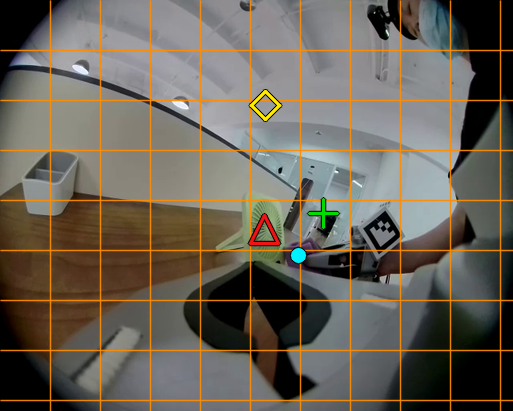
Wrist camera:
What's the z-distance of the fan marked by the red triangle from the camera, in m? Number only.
0.21
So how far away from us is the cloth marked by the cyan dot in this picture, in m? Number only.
0.24
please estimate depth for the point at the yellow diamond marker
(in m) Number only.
2.29
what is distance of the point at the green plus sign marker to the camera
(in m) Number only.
3.83
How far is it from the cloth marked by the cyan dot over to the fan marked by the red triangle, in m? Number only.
0.11
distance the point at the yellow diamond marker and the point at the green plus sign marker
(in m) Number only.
3.67
